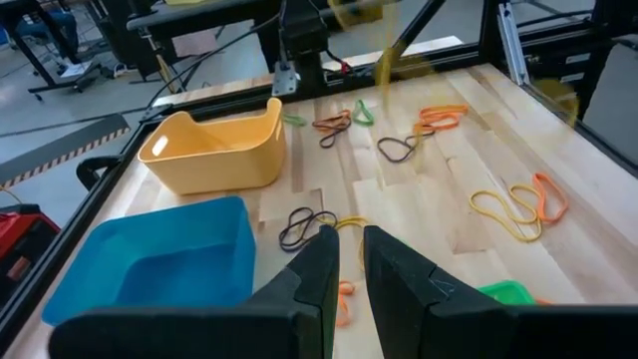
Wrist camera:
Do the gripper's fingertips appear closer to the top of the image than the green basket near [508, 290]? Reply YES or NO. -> YES
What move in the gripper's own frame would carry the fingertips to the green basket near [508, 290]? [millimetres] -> 132 millimetres right, 105 millimetres down and 105 millimetres forward
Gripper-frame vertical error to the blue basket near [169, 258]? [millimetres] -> 172 millimetres down
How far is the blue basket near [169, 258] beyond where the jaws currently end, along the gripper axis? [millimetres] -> 250 millimetres
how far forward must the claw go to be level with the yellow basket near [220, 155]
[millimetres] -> 315 millimetres
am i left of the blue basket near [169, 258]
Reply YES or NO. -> NO
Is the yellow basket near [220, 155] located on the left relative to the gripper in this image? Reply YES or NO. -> YES
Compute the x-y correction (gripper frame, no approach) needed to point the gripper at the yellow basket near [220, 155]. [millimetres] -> 144 millimetres left and 56 millimetres down
